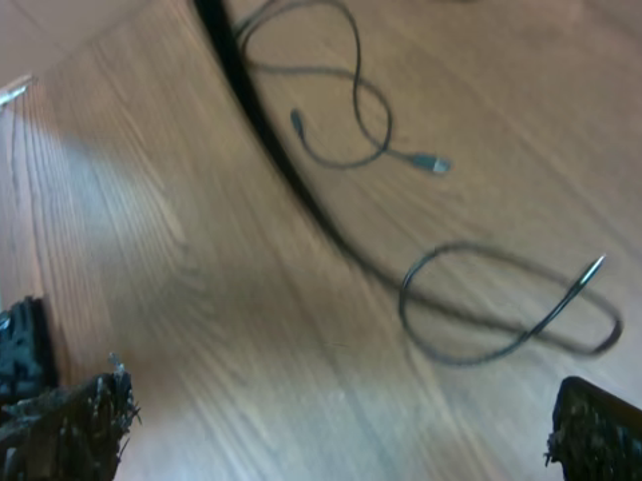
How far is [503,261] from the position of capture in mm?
400

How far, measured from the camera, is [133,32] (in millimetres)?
718

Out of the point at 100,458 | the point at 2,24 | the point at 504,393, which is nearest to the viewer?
the point at 100,458

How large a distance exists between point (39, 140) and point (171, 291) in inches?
15.19

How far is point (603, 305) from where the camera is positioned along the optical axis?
1.180 feet

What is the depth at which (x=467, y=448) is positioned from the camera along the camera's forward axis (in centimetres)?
35.5

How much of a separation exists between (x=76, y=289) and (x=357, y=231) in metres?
0.363

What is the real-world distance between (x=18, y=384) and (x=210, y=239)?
24.4 centimetres

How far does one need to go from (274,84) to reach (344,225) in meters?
0.234

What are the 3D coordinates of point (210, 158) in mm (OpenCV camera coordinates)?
(-140, -105, 563)

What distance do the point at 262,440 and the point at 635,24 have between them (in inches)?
22.57

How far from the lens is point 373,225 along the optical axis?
17.96 inches

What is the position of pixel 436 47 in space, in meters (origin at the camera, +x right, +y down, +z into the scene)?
(0.141, -0.234, 0.514)

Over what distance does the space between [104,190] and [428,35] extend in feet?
1.543

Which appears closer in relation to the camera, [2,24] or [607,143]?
[607,143]

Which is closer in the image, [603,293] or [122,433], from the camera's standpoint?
[122,433]

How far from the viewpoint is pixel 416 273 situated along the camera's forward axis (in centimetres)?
42.3

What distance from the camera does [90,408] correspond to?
0.083 metres

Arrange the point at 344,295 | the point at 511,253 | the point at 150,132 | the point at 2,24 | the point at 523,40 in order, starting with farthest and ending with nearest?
the point at 2,24
the point at 150,132
the point at 523,40
the point at 344,295
the point at 511,253

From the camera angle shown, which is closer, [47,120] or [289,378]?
[289,378]

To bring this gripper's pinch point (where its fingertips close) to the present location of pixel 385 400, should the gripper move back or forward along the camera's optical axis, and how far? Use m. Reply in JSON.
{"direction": "forward", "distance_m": 0.295}

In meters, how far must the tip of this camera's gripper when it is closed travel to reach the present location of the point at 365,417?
0.323

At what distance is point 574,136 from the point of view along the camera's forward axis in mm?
420

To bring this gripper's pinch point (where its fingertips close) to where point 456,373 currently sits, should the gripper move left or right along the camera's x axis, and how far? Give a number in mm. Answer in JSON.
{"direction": "right", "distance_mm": 116}

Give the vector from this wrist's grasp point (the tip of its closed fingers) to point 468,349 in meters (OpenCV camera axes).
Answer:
(0.128, 0.064, 0.288)

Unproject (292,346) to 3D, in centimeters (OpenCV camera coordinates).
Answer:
(-2.8, 10.6, 43.7)

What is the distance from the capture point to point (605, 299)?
0.360 metres
